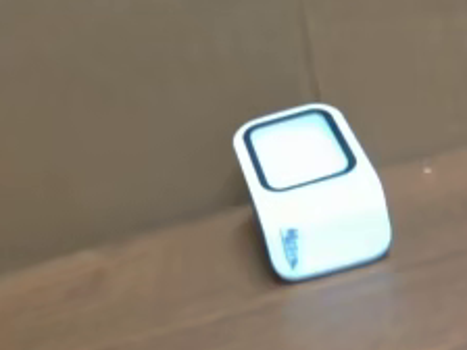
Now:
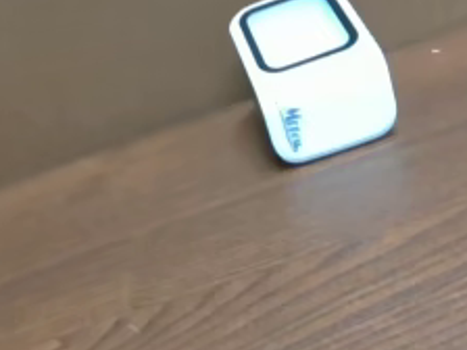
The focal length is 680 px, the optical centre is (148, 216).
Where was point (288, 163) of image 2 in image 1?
[285, 280]
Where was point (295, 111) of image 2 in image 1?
[293, 231]
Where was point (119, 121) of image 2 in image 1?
[120, 215]
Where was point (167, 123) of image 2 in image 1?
[167, 219]
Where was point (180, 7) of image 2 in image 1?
[185, 112]
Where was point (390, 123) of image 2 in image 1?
[385, 248]
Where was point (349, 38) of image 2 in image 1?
[348, 163]
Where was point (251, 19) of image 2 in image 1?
[254, 135]
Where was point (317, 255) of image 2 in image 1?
out of view
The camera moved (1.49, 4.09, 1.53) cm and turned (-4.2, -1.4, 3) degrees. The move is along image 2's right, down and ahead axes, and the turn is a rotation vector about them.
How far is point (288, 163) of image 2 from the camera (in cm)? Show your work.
Same point in image 1: (285, 280)
Lens distortion: small
Corrected for the turn = (285, 280) rotated by (4.2, 1.4, -3) degrees = (304, 223)
Shift in y = 223 - 163 = 60 px
Pixels from centre = 223 - 216 = 7 px
Depth = (focal length * move down - pixels from centre * move ahead) / shift = (680 * 4.09 - 7 * 1.53) / 60 = (2781.2 - 10.71) / 60 = 2770.49 / 60 = 46.2 cm
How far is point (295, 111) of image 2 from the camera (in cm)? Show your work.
Same point in image 1: (293, 231)
Lens distortion: small
Corrected for the turn = (293, 231) rotated by (4.2, 1.4, -3) degrees = (310, 173)
Shift in y = 173 - 111 = 62 px
Pixels from centre = 173 - 216 = -43 px
Depth = (focal length * move down - pixels from centre * move ahead) / shift = (680 * 4.09 - (-43) * 1.53) / 62 = (2781.2 - (-65.79)) / 62 = 2846.99 / 62 = 45.9 cm
